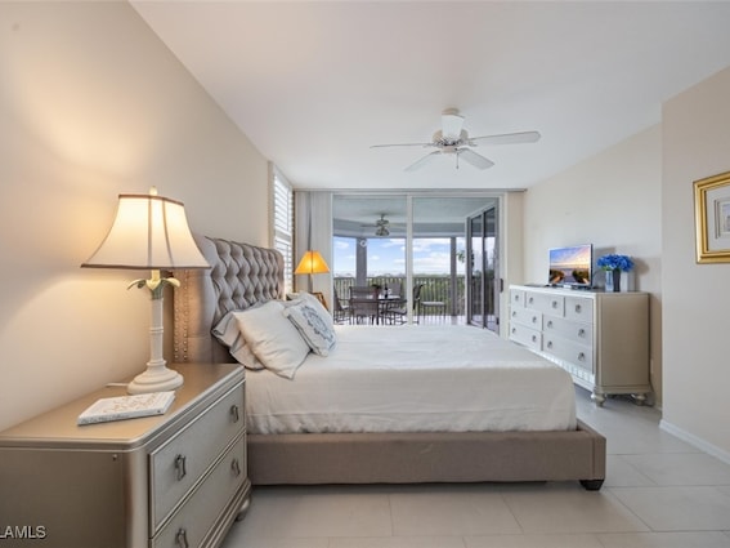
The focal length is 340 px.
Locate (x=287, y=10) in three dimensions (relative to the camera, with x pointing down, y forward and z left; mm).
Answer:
(-1231, 1613, 361)

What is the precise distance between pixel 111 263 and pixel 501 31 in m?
2.05

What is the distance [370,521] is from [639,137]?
3767mm

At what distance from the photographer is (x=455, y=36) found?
1.79 metres

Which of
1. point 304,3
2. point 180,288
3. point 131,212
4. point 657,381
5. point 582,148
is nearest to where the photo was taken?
point 131,212

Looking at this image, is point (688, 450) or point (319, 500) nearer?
point (319, 500)

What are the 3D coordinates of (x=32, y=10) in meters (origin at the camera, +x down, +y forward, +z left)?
(-0.89, 1.18, 1.12)

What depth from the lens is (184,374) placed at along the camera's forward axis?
158cm

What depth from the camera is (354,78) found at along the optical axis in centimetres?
216

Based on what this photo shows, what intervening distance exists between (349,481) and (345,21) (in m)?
2.35

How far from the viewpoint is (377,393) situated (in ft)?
6.18

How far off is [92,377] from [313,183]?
3906 mm

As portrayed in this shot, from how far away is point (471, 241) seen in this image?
6531 millimetres

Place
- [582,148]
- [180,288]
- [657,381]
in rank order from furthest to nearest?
[582,148] > [657,381] > [180,288]

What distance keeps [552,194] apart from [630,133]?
1.42m

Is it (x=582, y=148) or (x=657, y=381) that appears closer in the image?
(x=657, y=381)

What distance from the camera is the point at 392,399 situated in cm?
188

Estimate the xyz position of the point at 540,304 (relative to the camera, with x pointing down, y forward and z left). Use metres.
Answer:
(0.35, 3.86, -1.99)

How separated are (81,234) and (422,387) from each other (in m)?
1.71

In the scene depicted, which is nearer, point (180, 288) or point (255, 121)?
point (180, 288)

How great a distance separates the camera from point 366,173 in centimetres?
434

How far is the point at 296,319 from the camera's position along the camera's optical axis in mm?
2301

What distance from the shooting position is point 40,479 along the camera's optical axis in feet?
3.15
